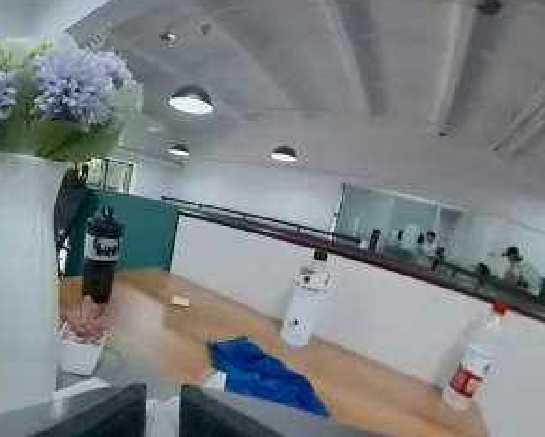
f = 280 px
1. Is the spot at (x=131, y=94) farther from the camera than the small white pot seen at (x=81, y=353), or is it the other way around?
The small white pot seen at (x=81, y=353), it's more distant.
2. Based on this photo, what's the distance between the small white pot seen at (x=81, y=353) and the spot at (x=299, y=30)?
Close to 13.4 ft.
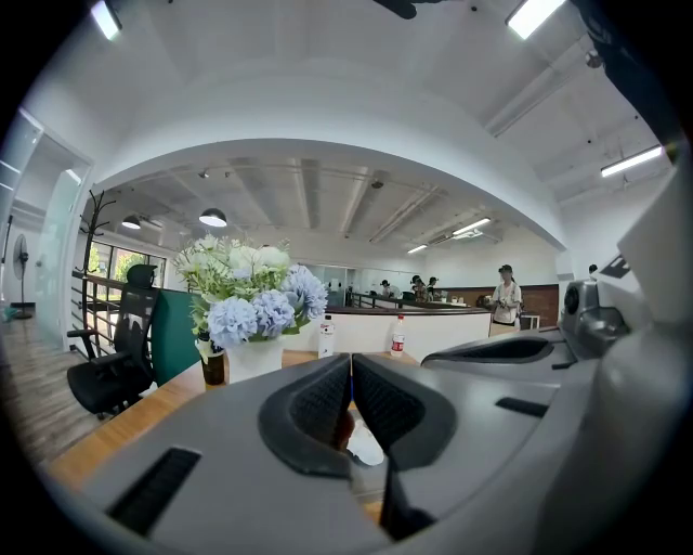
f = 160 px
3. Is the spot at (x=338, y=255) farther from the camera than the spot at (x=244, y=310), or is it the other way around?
The spot at (x=338, y=255), it's more distant.
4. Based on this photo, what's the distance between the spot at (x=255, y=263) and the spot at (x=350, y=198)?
Close to 13.8 ft.
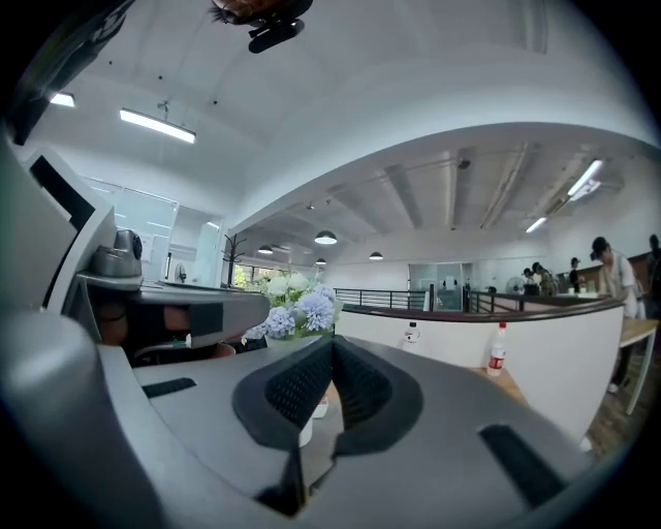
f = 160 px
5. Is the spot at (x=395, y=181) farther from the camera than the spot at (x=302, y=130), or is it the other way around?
The spot at (x=395, y=181), it's more distant.
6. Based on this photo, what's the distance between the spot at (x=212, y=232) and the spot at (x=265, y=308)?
Close to 12.2 ft.
